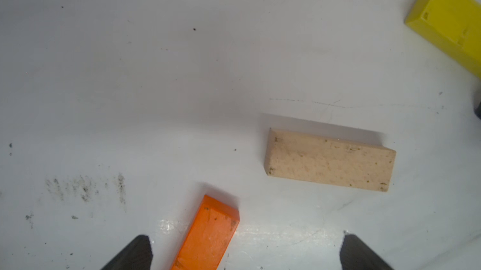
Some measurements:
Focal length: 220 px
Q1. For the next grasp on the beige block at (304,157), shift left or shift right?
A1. Right.

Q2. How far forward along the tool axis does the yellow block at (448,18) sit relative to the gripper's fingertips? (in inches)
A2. Around 3.6 inches.

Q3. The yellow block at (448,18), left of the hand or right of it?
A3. Right.

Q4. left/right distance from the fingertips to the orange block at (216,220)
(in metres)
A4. Left: 0.021 metres.

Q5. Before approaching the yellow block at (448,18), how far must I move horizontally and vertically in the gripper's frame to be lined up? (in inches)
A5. Right: 5.1 inches, up: 3.3 inches.

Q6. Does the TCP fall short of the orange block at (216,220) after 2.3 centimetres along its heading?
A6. Yes.

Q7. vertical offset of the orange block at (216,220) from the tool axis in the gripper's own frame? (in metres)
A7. Down: 0.032 metres.

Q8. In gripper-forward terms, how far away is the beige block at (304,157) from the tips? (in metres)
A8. Around 0.059 metres.

